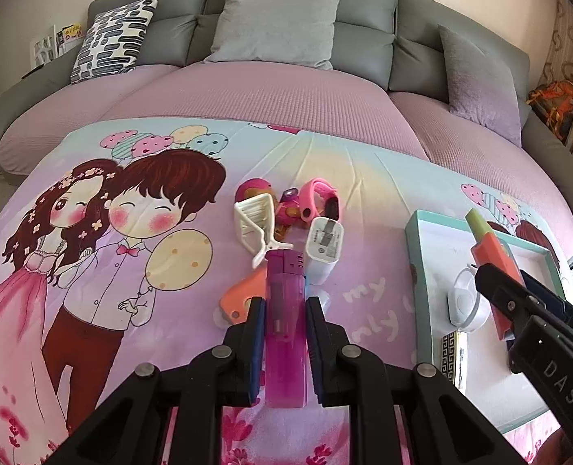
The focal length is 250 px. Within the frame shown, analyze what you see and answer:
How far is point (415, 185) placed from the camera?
0.31 meters

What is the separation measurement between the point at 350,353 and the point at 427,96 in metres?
0.99

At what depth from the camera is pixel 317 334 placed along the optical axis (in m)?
0.09

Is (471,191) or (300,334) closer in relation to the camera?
(300,334)

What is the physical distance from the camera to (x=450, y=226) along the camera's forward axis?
0.796 ft

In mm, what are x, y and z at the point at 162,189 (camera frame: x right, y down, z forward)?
(-138, -48, 252)

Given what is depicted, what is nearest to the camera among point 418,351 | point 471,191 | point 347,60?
point 418,351

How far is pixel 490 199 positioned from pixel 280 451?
466 mm

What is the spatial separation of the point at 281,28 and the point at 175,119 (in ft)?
1.70

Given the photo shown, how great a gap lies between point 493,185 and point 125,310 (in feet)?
2.15

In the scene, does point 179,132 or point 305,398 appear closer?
point 305,398

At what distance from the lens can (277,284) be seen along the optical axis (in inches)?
4.77

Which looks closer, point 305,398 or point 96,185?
point 305,398

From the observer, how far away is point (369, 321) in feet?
0.63

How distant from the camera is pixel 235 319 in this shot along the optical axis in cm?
16.4

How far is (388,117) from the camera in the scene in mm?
497

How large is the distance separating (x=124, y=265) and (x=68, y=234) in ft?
0.32

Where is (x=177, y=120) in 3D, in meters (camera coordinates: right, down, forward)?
(-0.186, -0.194, 0.371)

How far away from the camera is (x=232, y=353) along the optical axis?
75 mm

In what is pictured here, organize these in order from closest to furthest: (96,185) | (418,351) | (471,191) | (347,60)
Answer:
(418,351) → (96,185) → (471,191) → (347,60)

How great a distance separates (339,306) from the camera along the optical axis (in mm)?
199

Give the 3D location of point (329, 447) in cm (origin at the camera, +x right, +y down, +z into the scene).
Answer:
(3.1, 14.8, 12.3)

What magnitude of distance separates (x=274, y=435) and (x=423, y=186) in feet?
1.13
